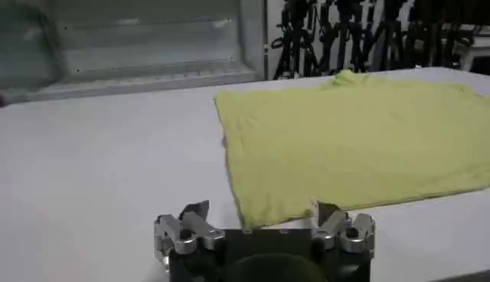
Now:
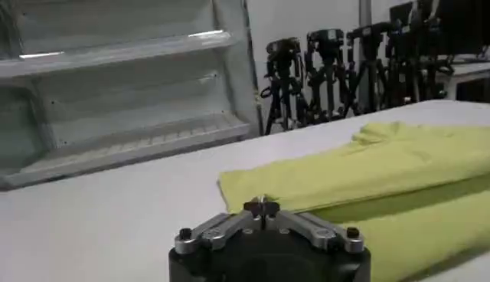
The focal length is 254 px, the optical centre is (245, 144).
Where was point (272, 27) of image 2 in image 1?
out of view
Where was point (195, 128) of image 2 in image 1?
[202, 70]
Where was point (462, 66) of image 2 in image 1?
[486, 39]
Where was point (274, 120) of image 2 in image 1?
[281, 73]
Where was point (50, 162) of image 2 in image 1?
[65, 87]
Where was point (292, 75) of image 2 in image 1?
[305, 27]
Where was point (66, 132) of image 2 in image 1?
[79, 60]
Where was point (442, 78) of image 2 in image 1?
[459, 49]
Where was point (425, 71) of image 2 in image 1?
[444, 40]
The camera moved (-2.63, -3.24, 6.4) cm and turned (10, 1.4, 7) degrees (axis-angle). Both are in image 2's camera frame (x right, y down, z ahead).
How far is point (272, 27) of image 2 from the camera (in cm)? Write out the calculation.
Match in image 1: out of view, so can't triangulate
Depth ≈ 161.5 cm
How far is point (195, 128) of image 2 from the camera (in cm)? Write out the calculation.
Match in image 1: (202, 70)
Lens distortion: small
Without the rotation = (202, 70) rotated by (-10, -1.4, -7) degrees = (191, 122)
Shift in y = 122 - 128 = -6 px, too small to triangulate
Depth ≈ 115.8 cm
